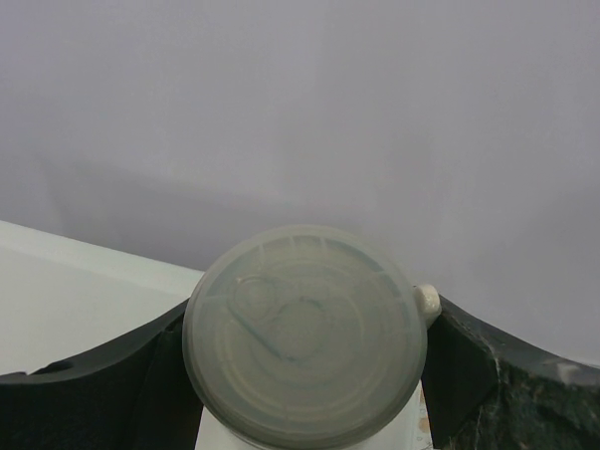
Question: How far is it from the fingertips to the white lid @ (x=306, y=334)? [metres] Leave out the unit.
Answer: 0.055

